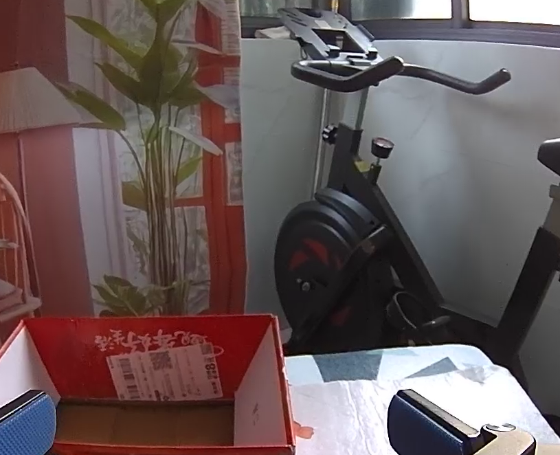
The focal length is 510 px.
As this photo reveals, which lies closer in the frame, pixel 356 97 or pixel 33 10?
pixel 33 10

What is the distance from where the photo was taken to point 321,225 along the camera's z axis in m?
1.378

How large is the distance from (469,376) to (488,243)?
669mm

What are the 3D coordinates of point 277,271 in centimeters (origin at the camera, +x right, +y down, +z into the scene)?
(-0.9, 13.5, 159.1)

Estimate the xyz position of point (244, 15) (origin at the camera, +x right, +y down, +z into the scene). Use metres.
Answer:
(-0.105, -0.710, 1.613)

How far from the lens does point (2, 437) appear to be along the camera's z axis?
0.309 feet

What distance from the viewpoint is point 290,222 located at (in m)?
1.499

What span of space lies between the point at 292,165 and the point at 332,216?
0.369 metres

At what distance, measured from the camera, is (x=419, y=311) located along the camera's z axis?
963 mm

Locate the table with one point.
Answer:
(383, 398)

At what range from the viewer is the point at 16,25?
0.827 m

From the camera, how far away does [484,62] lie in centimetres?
118.3

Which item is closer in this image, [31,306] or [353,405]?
[353,405]

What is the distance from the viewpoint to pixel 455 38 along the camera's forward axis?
51.98 inches

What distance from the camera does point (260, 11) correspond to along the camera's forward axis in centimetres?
172.4

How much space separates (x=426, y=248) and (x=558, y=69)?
65.3 cm

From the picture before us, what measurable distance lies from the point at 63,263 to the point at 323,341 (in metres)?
0.776

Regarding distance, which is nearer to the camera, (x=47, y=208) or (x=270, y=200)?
(x=47, y=208)
